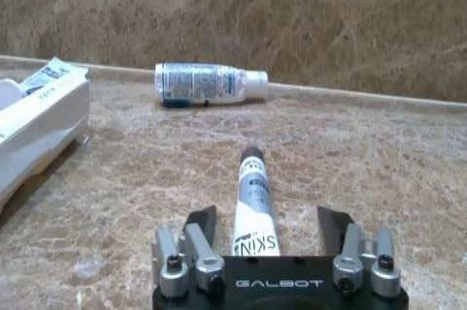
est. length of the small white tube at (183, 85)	14.1 cm.
